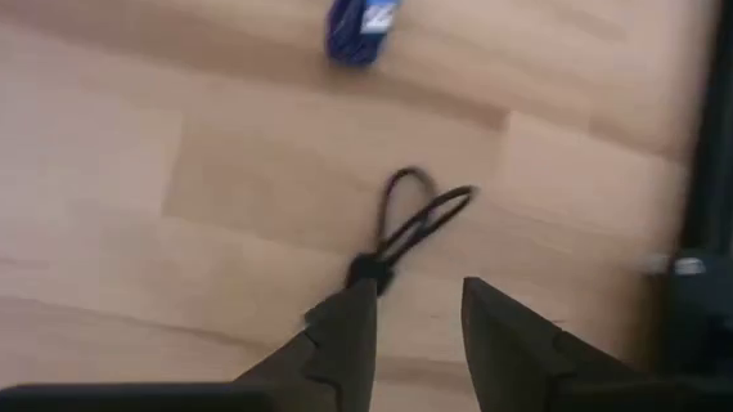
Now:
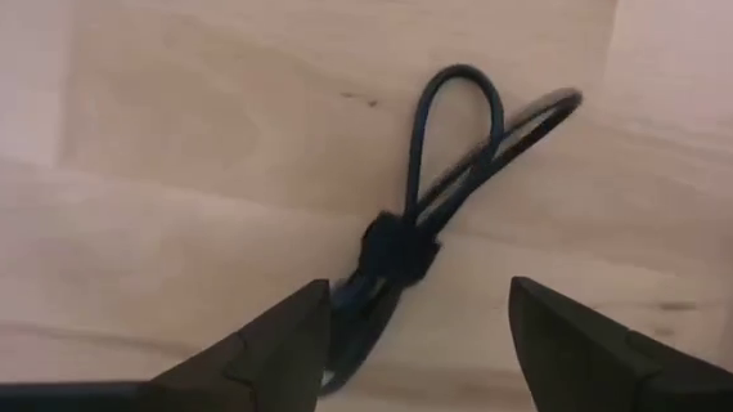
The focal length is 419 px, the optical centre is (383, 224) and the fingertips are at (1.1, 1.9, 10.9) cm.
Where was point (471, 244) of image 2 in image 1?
[414, 276]
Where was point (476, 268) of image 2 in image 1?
[417, 291]
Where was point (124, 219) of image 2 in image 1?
[199, 249]
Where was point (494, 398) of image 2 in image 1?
[433, 380]
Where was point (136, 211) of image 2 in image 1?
[208, 245]
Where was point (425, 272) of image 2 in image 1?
[384, 291]
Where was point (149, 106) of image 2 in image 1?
[222, 180]
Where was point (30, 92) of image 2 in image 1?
[149, 167]
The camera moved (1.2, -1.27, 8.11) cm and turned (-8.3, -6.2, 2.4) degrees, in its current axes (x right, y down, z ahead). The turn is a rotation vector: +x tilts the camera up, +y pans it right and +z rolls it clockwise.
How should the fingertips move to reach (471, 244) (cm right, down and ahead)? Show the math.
Match in image 1: (414, 276)
Lens distortion: small
With the camera's turn undone = (414, 276) rotated by (8.3, 6.2, -2.4) degrees = (461, 213)
Parallax in y = 213 − 244 = -31 px
Pixels from centre = 213 − 224 = -11 px
Depth = (focal length × move down − pixels from centre × move ahead) ÷ parallax = (419 × (-1.27) − (-11) × 8.11) ÷ (-31) = (-532.13 − (-89.21)) ÷ (-31) = -442.92 ÷ (-31) = 14.3 cm
Right of the camera = (x − centre x) × depth ÷ focal length = (471 − 383) × 14.3 ÷ 419 = 3.0 cm
Down from the camera = (y − centre y) × depth ÷ focal length = (244 − 224) × 14.3 ÷ 419 = 0.7 cm
From the fingertips = (right, down, depth) − fingertips = (3.0, 0.7, 14.3) − (1.1, 1.9, 10.9) = (1.9, -1.2, 3.4) cm
Between the fingers? no
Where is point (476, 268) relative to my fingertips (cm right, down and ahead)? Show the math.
Match in image 1: (417, 291)
Lens distortion: small
With the camera's turn undone = (417, 291) rotated by (8.3, 6.2, -2.4) degrees = (464, 228)
Parallax in y = 228 − 268 = -40 px
Pixels from centre = 228 − 224 = 4 px
Depth = (focal length × move down − pixels from centre × move ahead) ÷ parallax = (419 × (-1.27) − 4 × 8.11) ÷ (-40) = (-532.13 − 32.44) ÷ (-40) = -564.57 ÷ (-40) = 14.1 cm
Right of the camera = (x − centre x) × depth ÷ focal length = (476 − 383) × 14.1 ÷ 419 = 3.1 cm
Down from the camera = (y − centre y) × depth ÷ focal length = (268 − 224) × 14.1 ÷ 419 = 1.5 cm
From the fingertips = (right, down, depth) − fingertips = (3.1, 1.5, 14.1) − (1.1, 1.9, 10.9) = (2.0, -0.4, 3.2) cm
Between the fingers? no
